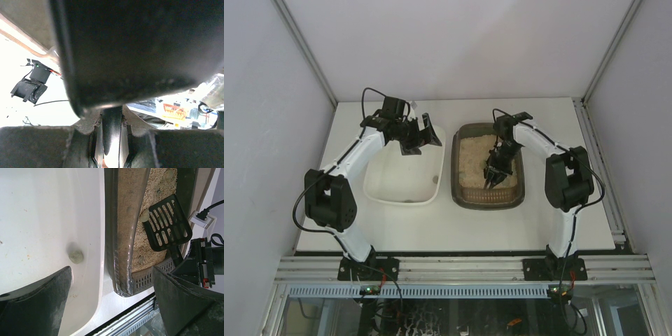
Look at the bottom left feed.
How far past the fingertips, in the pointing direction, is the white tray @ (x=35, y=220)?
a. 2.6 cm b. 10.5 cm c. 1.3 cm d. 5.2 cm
b

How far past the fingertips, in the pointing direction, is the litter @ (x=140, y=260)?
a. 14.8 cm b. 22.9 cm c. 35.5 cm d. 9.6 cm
a

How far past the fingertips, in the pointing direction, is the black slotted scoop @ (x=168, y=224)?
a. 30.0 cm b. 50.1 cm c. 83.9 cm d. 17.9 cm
d

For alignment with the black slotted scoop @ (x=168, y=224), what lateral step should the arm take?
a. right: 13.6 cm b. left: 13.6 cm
a

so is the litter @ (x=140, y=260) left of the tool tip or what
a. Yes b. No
b

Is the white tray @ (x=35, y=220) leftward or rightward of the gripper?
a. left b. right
a

